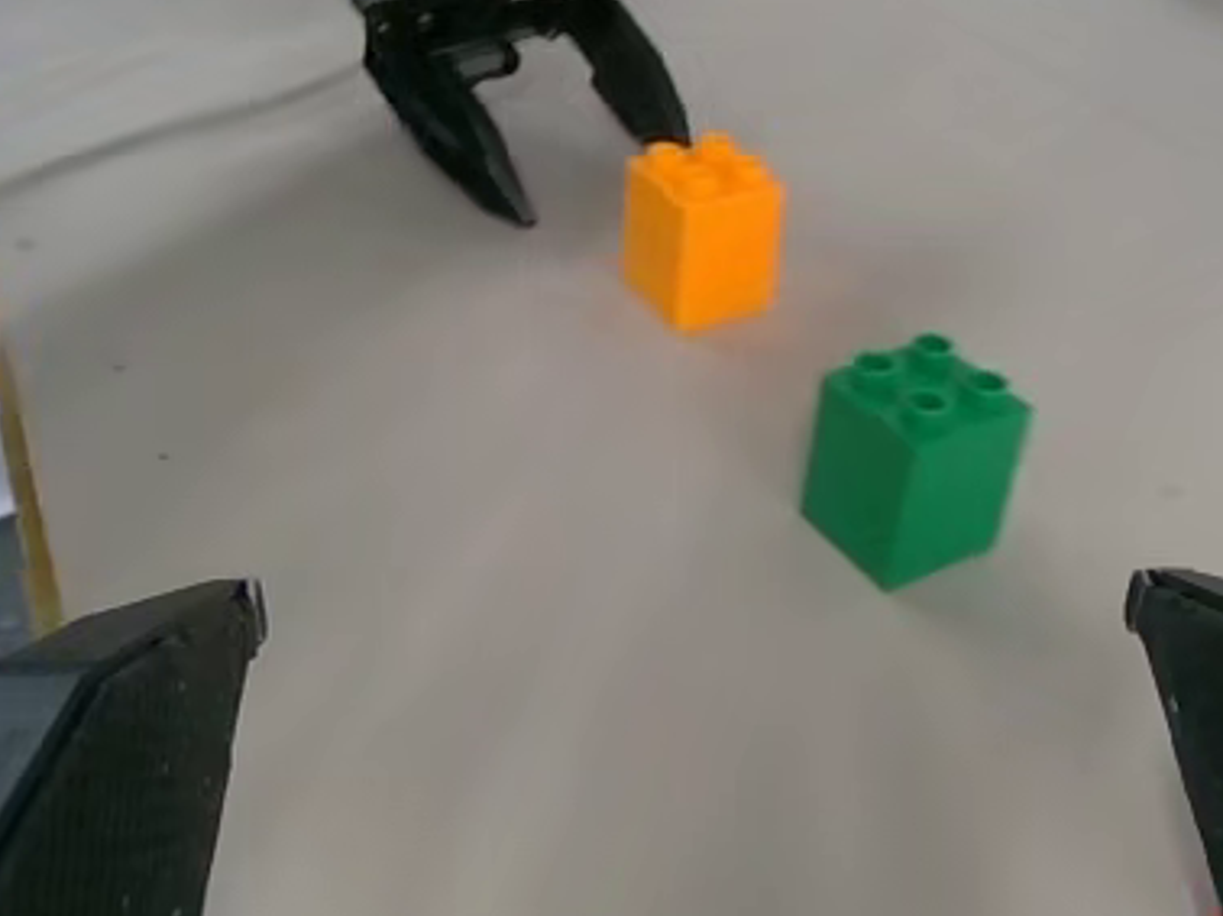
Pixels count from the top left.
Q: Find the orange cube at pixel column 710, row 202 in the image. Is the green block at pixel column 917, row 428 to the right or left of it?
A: right
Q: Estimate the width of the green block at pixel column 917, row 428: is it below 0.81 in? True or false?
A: False.
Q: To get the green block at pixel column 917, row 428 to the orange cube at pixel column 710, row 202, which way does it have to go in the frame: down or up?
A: up
